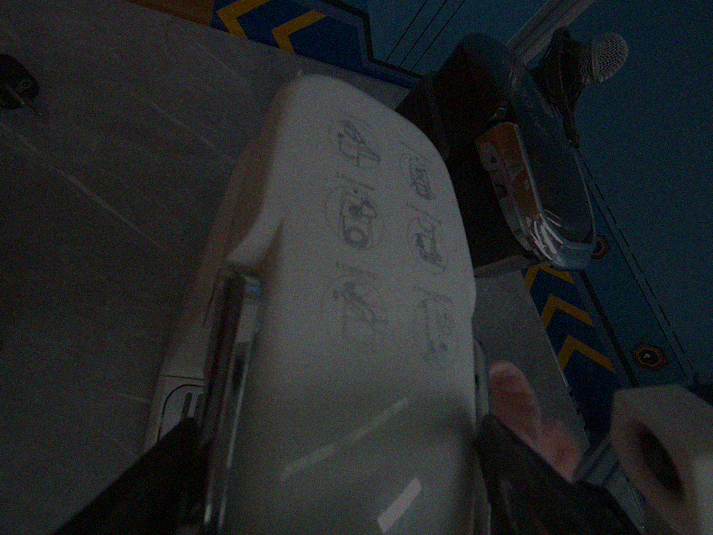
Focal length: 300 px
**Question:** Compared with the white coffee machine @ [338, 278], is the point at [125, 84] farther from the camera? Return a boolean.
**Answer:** true

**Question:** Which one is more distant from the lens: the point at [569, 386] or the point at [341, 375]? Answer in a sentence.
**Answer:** That's the point at [569, 386].

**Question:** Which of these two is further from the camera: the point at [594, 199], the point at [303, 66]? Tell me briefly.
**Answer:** The point at [594, 199], I'd say.

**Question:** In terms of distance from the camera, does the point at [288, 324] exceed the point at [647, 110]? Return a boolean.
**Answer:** false

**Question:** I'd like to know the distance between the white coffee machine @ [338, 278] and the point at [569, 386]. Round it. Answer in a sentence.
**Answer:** They're about 70 cm apart.

